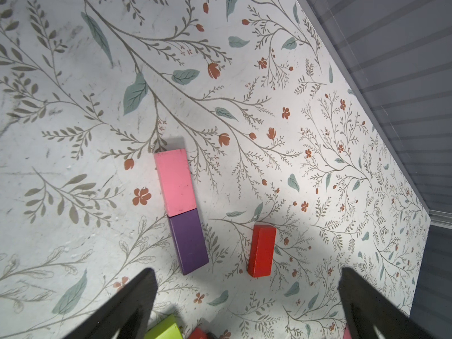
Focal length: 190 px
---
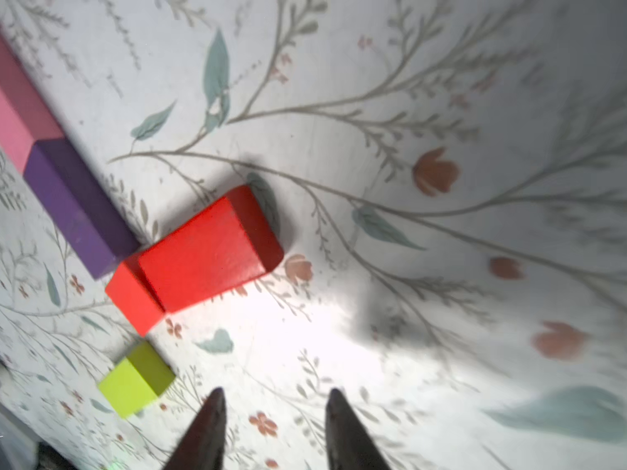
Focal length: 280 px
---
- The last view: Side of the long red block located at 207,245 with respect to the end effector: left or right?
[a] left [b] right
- [a] left
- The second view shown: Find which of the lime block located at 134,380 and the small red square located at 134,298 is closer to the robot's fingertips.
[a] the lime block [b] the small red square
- [b] the small red square
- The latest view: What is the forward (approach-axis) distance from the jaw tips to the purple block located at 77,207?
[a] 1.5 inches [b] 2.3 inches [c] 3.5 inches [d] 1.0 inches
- [b] 2.3 inches
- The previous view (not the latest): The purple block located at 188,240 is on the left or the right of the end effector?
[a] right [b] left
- [b] left
